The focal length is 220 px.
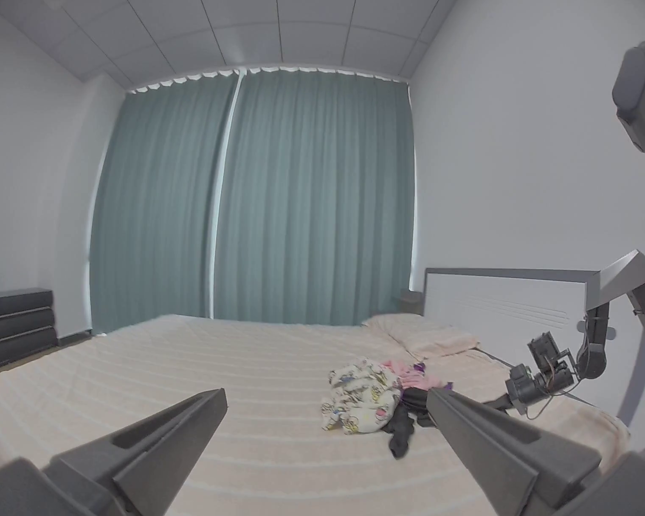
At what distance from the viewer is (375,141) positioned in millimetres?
1990

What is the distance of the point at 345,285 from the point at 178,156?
202.8cm

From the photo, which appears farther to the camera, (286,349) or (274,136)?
(274,136)

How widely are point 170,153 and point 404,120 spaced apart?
2349 mm

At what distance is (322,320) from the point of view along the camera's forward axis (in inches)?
73.49

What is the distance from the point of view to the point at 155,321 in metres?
1.257

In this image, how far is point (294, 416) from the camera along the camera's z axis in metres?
0.499

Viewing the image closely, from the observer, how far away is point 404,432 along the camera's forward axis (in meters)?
0.396

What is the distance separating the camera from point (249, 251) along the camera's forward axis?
6.087 ft

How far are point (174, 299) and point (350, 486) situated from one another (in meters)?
2.067

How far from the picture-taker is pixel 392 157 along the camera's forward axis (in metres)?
1.992

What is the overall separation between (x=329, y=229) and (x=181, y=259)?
136.4 cm

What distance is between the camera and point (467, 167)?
3.965ft

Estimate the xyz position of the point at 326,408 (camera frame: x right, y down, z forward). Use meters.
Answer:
(0.011, 0.422, 0.532)

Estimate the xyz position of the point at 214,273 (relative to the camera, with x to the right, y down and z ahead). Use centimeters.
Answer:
(-94.9, 12.0, 181.8)

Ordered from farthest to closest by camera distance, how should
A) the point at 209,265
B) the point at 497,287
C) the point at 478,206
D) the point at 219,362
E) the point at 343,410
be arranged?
the point at 209,265 > the point at 478,206 > the point at 497,287 > the point at 219,362 > the point at 343,410

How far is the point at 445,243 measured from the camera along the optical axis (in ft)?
4.725

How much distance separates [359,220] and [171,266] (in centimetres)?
175.4

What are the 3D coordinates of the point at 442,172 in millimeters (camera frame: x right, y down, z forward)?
(900, -669, 1515)

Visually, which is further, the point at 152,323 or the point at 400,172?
the point at 400,172

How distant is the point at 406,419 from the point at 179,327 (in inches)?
52.87

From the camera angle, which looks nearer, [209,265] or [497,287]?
[497,287]

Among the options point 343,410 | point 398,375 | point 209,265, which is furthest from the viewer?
point 209,265
